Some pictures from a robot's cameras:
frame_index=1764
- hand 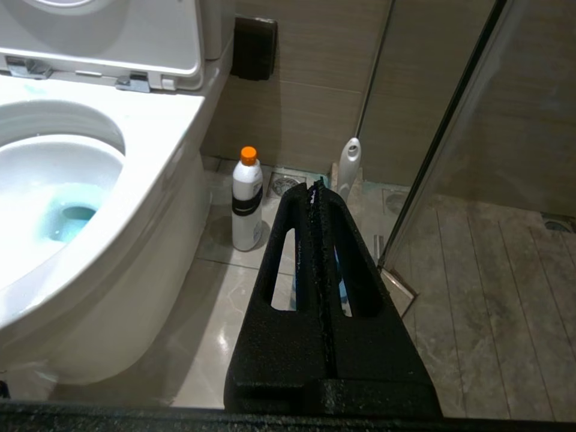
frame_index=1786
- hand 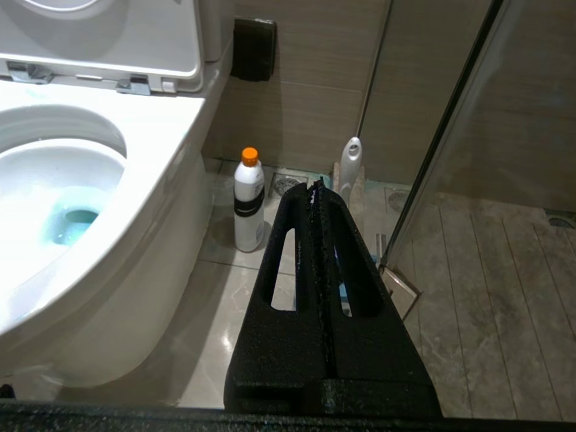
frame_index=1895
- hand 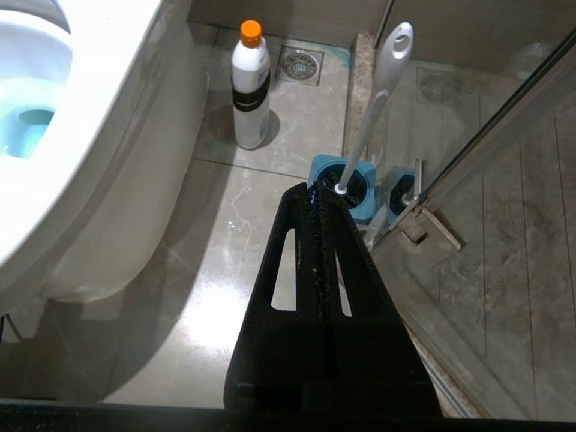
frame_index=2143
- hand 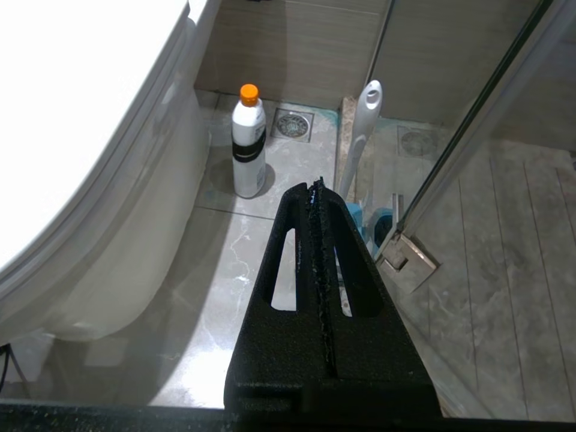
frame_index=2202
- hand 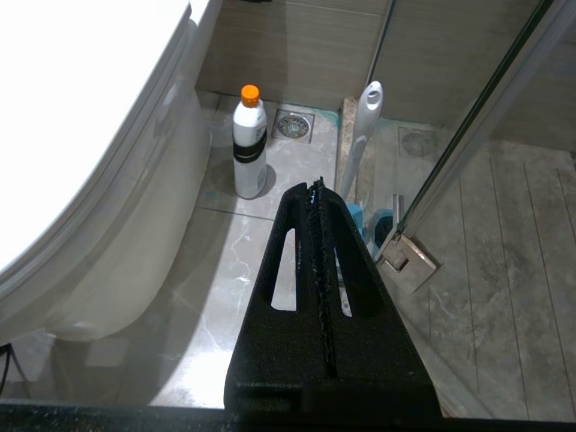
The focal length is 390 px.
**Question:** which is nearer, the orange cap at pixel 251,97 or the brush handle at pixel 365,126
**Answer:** brush handle

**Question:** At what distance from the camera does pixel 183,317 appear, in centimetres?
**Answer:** 70.1

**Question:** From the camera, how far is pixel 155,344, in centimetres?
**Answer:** 67.2

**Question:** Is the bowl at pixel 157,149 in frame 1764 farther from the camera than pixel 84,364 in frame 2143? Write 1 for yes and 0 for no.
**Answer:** 0

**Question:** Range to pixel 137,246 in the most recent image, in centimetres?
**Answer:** 60.8

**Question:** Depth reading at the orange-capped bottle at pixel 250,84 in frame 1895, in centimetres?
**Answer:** 60.3

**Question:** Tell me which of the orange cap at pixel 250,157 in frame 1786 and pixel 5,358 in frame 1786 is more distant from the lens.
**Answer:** orange cap at pixel 250,157 in frame 1786

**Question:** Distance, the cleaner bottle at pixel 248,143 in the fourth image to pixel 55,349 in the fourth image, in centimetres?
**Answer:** 49.5

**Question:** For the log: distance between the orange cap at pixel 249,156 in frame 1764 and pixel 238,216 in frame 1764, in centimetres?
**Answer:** 14.5

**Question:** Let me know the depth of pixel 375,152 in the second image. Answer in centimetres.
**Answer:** 96.3

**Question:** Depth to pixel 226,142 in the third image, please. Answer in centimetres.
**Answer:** 77.4

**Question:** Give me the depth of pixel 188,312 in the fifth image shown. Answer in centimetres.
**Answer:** 70.6

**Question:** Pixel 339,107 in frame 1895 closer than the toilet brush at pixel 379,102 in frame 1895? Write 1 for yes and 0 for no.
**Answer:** 0

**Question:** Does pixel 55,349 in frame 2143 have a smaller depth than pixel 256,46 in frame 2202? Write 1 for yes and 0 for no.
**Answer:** 1

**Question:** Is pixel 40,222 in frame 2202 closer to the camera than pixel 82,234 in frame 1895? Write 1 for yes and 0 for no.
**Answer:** 1

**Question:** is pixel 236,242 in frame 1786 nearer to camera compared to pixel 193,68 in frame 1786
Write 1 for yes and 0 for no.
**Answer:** 0

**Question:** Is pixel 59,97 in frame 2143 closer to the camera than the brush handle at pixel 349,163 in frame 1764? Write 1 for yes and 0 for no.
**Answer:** 1

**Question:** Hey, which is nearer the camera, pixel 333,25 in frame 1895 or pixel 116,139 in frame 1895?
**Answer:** pixel 116,139 in frame 1895

